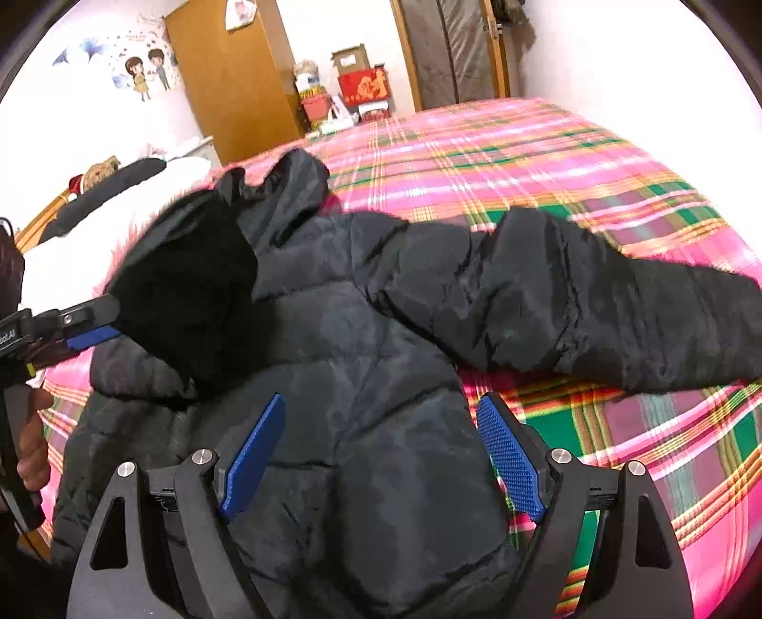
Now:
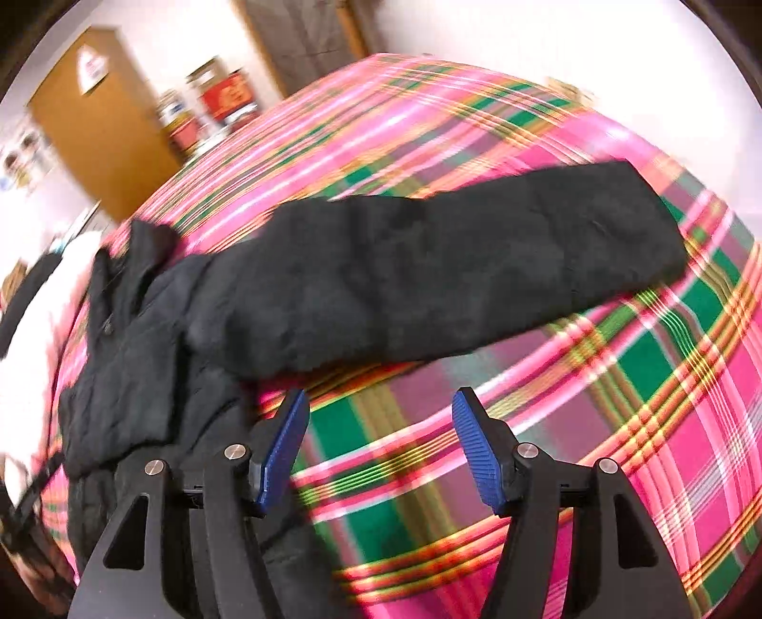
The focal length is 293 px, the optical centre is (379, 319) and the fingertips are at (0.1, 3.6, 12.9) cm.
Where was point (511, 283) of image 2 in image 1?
[691, 348]
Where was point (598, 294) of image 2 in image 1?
[731, 375]
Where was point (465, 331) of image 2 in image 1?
[664, 376]
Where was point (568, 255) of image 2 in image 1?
[724, 340]
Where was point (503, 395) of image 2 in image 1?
[673, 436]
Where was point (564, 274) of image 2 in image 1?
[719, 353]
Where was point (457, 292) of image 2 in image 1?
[659, 343]
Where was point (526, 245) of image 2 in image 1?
[703, 323]
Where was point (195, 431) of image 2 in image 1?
[398, 397]
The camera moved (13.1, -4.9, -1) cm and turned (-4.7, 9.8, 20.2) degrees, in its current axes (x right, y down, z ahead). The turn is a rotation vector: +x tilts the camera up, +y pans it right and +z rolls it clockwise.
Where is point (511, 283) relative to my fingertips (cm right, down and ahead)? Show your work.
Same point in image 1: (691, 348)
Lens distortion: too large to triangulate
Depth ≈ 17.9 cm
Right of the camera ≈ 8.7 cm
Down from the camera ≈ -2.4 cm
Offset = (right, down, depth) - fingertips = (8.7, -2.4, 17.9) - (0.1, 3.6, 12.9) = (8.6, -6.0, 5.0) cm
Between the fingers? no
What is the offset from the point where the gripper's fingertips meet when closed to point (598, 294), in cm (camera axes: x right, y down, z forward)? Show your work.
Same point in image 1: (731, 375)
Lens distortion: too large to triangulate
Depth ≈ 15.7 cm
Right of the camera ≈ 14.9 cm
Down from the camera ≈ -1.7 cm
Offset = (right, down, depth) - fingertips = (14.9, -1.7, 15.7) - (0.1, 3.6, 12.9) = (14.8, -5.3, 2.8) cm
Between the fingers? no
